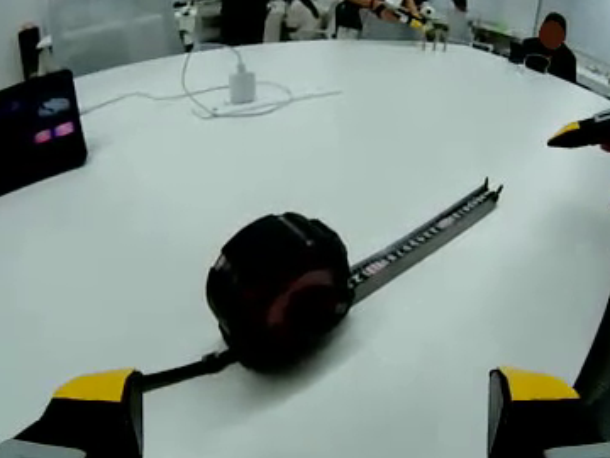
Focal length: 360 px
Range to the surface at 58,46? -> 82.1 cm or so.
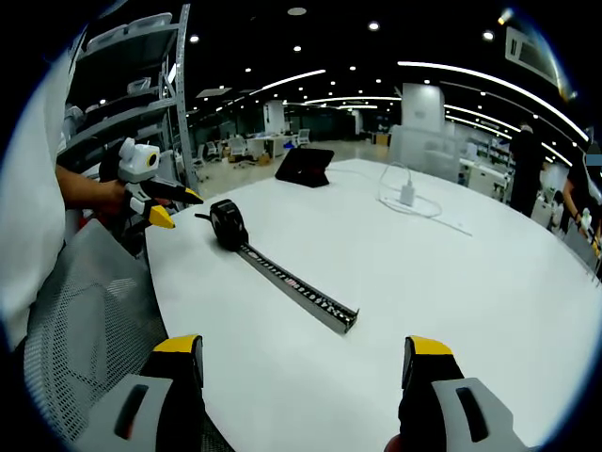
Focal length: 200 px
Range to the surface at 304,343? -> 19.8 cm or so.
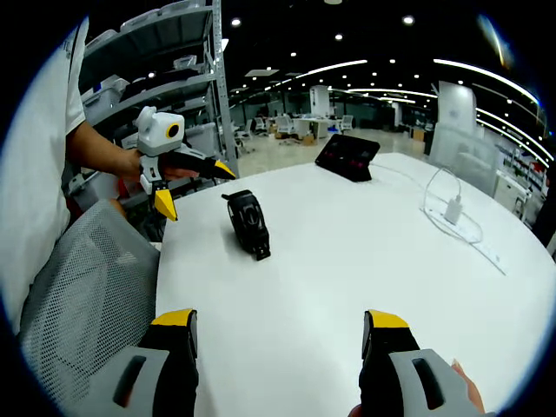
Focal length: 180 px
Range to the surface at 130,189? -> 85.4 cm or so.
